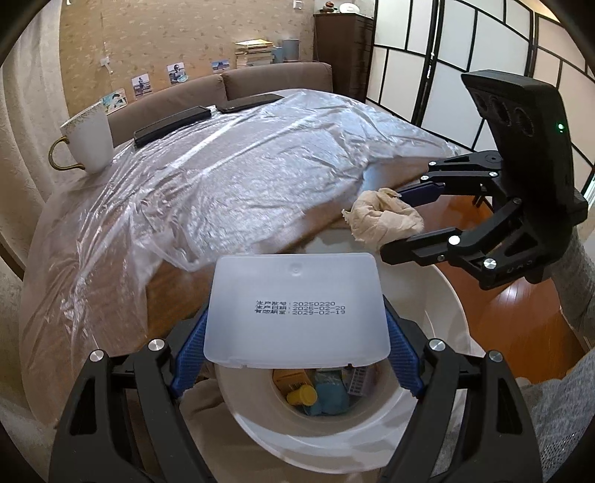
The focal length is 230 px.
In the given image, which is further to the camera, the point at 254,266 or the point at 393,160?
the point at 393,160

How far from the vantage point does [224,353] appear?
0.309 feet

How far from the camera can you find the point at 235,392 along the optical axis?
170mm

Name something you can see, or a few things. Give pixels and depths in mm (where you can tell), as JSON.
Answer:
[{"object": "mug", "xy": [91, 143]}, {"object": "flat frosted plastic box", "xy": [296, 303], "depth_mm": 108}]

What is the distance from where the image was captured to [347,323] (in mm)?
101

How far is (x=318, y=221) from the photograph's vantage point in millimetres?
179

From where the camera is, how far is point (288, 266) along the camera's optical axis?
12.1cm

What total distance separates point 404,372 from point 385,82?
193.2 cm

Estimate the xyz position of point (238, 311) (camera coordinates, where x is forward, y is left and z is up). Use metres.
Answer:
(0.107, 0.028, -0.034)

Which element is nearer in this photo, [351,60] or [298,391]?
[298,391]

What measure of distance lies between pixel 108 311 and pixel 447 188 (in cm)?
29.6

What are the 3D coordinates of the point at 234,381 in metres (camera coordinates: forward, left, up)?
(0.181, 0.056, -0.130)

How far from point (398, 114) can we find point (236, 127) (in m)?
1.556

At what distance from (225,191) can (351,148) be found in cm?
15.9

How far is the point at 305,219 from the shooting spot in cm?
17.9

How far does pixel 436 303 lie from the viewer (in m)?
0.246

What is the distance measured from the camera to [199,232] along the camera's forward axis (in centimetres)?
16.9

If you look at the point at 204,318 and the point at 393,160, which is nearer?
the point at 204,318
